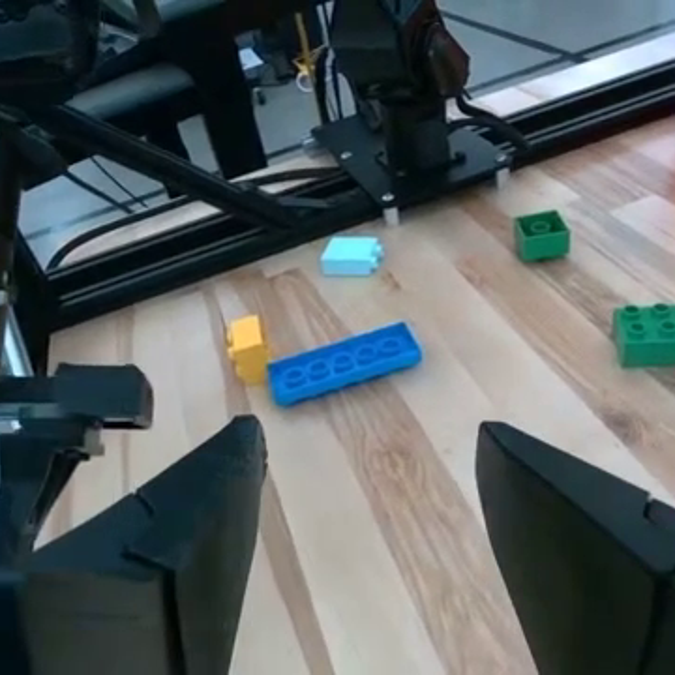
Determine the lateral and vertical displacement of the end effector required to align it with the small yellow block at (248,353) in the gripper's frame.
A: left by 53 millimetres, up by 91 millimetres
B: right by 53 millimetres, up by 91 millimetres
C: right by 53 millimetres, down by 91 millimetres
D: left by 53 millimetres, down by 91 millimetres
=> D: left by 53 millimetres, down by 91 millimetres
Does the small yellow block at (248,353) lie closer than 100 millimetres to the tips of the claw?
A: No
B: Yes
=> A: No
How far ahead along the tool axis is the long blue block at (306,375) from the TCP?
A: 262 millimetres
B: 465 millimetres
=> A: 262 millimetres
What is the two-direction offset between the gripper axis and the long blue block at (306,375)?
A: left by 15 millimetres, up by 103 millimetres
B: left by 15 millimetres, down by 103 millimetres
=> B: left by 15 millimetres, down by 103 millimetres
